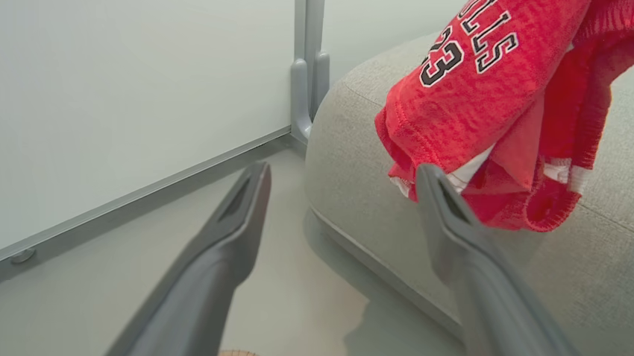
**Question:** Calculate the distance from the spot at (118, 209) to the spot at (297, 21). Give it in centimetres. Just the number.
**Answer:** 50.9

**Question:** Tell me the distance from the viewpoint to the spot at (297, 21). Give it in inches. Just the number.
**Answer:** 27.8

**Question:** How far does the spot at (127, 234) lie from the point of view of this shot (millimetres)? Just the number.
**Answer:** 678

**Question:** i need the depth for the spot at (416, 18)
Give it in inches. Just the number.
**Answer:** 38.5

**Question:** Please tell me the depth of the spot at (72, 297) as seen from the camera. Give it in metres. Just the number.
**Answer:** 0.580

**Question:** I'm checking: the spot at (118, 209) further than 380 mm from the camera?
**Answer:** yes

